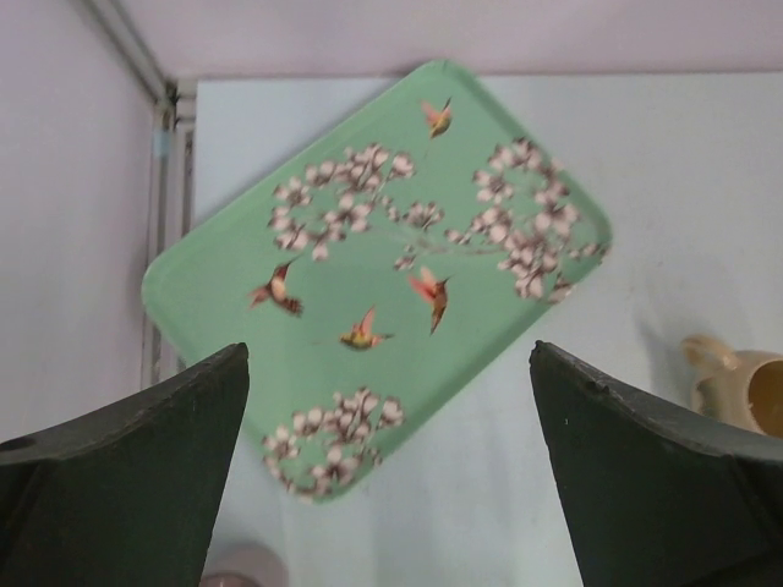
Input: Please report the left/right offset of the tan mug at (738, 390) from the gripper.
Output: Right: 32.0 centimeters.
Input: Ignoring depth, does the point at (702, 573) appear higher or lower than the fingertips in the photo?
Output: Lower.
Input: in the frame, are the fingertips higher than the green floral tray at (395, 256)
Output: No.
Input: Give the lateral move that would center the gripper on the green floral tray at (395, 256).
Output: Right: 0.3 centimeters.
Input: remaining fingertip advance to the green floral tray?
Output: 28.4 centimeters.
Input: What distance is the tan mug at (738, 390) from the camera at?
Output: 43.8 centimeters.
